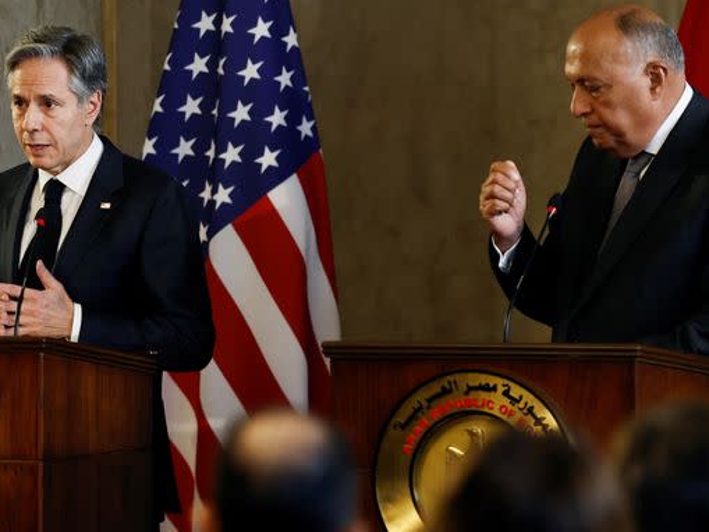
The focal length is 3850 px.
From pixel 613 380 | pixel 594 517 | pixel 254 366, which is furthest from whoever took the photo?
pixel 254 366

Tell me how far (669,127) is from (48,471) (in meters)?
2.35

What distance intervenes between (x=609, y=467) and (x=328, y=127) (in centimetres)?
1110

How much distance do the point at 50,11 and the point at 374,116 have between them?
5.17ft

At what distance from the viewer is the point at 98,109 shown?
1094 cm

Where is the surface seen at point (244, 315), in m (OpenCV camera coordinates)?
(-0.39, 0.17, 13.60)

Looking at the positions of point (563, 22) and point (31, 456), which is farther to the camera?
point (563, 22)

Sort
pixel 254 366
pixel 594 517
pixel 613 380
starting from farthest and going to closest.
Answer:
pixel 254 366, pixel 613 380, pixel 594 517

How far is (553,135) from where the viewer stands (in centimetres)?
1516

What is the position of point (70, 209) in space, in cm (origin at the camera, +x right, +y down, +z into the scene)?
(-80, -16, 1082)

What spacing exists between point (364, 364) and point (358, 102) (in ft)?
23.2

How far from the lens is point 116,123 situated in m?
15.2

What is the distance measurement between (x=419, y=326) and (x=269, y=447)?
37.2ft

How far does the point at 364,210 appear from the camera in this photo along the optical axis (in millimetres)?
15788

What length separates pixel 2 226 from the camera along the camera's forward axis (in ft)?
35.8

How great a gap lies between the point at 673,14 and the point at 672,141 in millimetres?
3891

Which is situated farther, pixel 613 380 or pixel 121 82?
pixel 121 82

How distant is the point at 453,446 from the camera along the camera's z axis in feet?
28.1

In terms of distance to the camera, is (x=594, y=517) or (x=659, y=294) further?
(x=659, y=294)

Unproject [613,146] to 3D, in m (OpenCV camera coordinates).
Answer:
(0.71, -0.32, 10.53)

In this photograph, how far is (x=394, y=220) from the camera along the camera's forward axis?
15.7 m

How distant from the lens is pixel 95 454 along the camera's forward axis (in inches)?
375

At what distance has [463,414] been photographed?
28.1 feet
